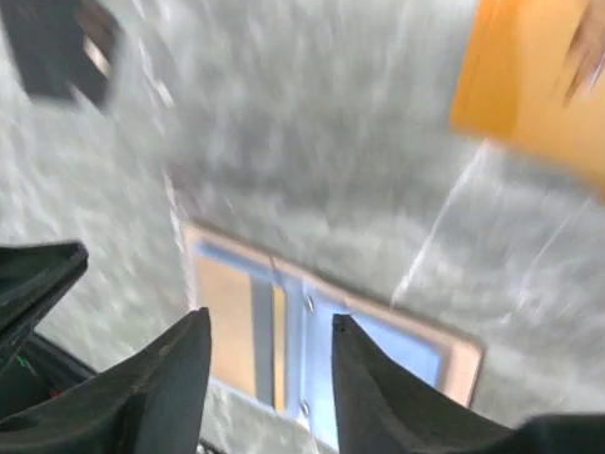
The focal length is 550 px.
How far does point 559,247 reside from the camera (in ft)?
0.57

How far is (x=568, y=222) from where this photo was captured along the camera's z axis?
0.559 feet

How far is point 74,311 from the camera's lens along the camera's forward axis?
432 mm

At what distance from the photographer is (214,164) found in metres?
0.26

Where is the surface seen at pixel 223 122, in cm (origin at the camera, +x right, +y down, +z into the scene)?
(-3.5, -4.6, 24.1)

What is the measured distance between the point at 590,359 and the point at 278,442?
0.20m

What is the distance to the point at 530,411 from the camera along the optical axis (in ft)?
0.68

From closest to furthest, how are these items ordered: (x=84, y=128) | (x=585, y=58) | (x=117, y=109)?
(x=585, y=58) < (x=117, y=109) < (x=84, y=128)

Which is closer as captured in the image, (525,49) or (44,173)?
(525,49)

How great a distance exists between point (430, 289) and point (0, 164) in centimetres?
33.7

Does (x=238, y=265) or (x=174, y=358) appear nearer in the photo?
(x=174, y=358)

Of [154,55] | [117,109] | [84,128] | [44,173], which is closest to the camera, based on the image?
[154,55]

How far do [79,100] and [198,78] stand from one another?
0.10 m

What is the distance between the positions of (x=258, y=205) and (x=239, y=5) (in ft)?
0.28

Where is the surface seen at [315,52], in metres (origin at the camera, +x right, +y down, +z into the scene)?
(0.004, -0.063, 0.199)

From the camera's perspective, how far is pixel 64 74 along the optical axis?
29.6 cm

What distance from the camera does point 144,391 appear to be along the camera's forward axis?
0.09 metres

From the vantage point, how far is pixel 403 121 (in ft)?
0.62

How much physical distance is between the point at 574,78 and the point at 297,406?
0.21 metres

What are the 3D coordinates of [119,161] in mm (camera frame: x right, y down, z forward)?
(-102, -37, 302)

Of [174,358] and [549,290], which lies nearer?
[174,358]

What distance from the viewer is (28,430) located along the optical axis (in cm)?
6.6

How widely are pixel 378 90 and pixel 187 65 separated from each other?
94 millimetres
